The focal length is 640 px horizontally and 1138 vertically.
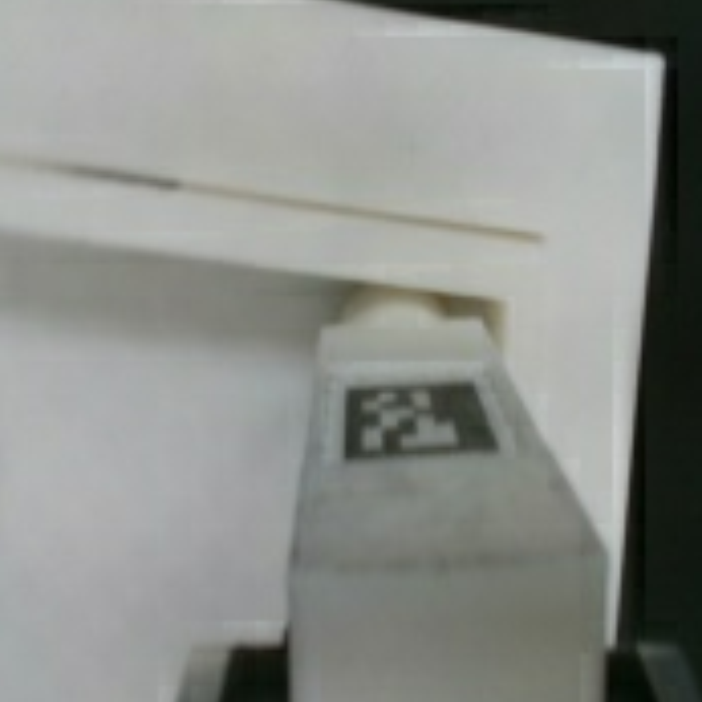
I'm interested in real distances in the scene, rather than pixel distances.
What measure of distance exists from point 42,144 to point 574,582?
0.338ft

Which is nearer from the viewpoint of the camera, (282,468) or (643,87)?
(643,87)

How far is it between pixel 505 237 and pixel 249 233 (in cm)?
4.8

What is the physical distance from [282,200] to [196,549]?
2.39 inches

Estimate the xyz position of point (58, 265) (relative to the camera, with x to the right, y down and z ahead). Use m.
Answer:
(-0.065, -0.011, 0.148)

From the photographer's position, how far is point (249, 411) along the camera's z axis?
15.3 cm

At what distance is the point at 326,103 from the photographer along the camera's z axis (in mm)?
118

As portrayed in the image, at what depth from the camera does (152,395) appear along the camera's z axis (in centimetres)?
15.2

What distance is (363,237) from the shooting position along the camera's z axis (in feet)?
0.397

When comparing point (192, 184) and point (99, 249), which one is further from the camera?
point (99, 249)

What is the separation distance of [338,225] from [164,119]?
33 mm

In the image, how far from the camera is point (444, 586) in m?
0.062

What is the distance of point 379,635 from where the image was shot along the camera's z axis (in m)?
0.063

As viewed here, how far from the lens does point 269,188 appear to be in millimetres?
121

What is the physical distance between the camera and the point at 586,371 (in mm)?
124

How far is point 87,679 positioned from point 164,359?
50mm

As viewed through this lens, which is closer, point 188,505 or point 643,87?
point 643,87

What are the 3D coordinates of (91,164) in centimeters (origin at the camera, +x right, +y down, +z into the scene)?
(-4.7, -1.9, 12.1)

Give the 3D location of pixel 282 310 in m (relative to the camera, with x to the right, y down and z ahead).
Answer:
(-0.016, -0.005, 0.150)

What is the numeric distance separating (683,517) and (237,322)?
113 mm

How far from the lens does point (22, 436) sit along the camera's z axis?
153mm
